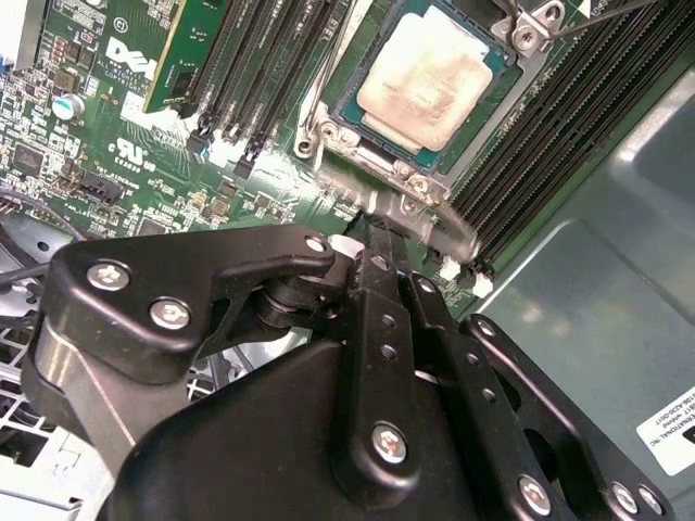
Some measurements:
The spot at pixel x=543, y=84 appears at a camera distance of 18 cm.
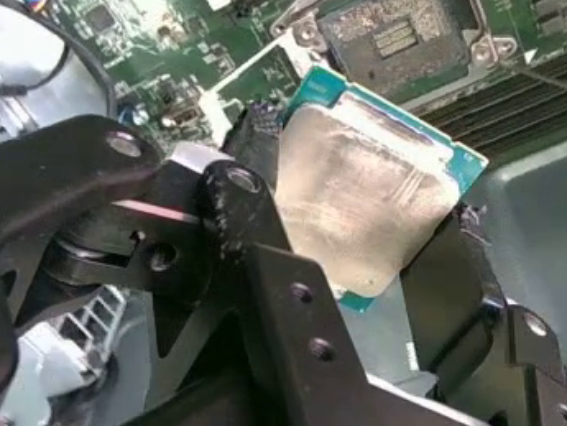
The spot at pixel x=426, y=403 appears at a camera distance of 9 cm.
